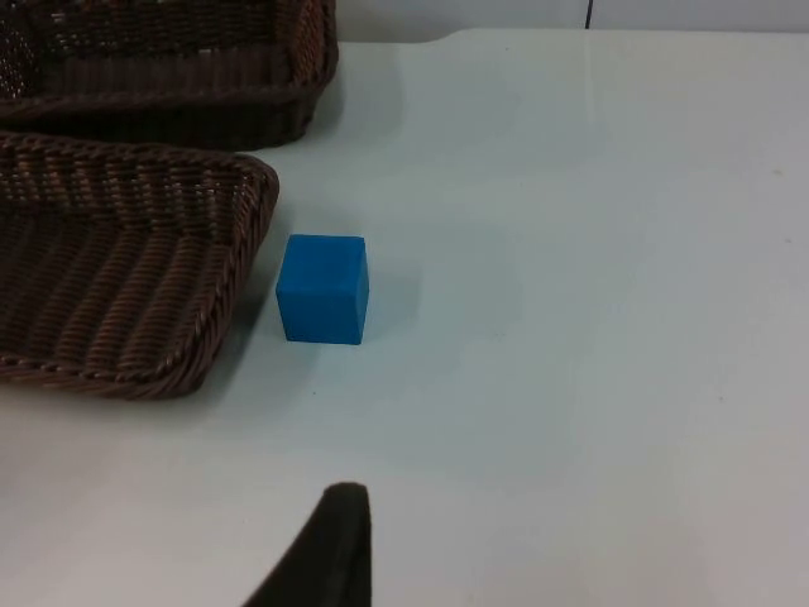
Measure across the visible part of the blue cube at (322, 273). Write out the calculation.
Physical size ~ 6.8 cm
Edges: (320, 342), (324, 236)
Size in the image = sqrt((324 - 320)**2 + (342 - 236)**2) = 106 px
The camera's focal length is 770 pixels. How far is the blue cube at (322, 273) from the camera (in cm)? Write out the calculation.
Distance = focal length * physical size / size in the image = 770 * 6.8 / 106 = 49.4 cm
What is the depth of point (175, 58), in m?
0.685
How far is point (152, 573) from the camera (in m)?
0.404
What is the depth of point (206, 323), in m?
0.433
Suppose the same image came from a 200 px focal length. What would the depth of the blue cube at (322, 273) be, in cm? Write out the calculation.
Distance = focal length * physical size / size in the image = 200 * 6.8 / 106 = 12.8 cm
